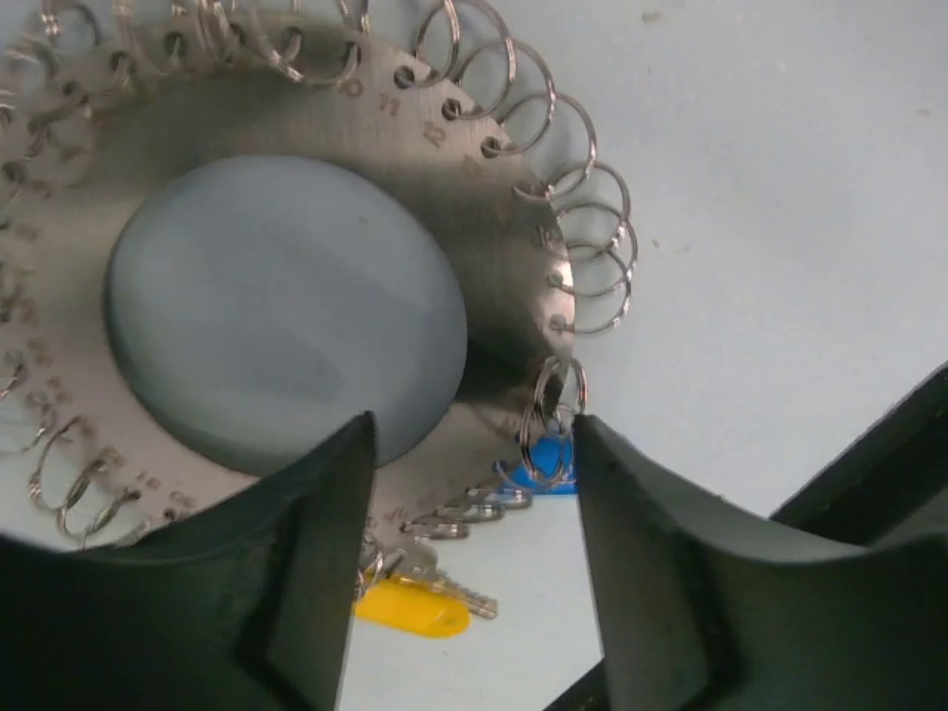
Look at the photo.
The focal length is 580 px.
Q: Which way is the small silver key seen at (416,566) from the fingertips, left or right, and how far, in m?
A: That's 0.02 m left.
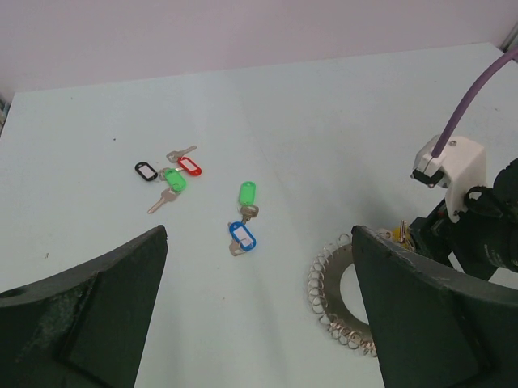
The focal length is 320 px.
Q: Which way is the red tag from the fingertips, left or right, and how far, in m?
A: That's 0.12 m left.
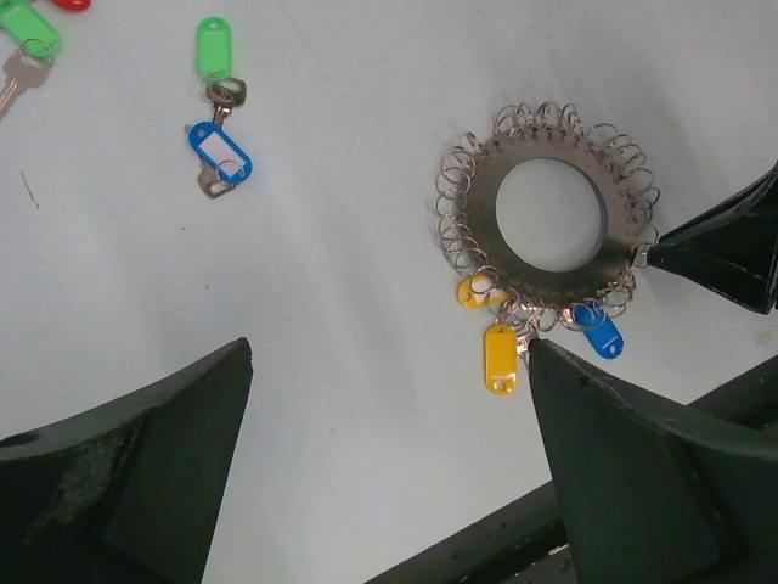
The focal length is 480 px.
Q: Which way is the green tag seen at (214,35) from the fingertips, left or right, and how far, in m?
A: That's 0.12 m left.
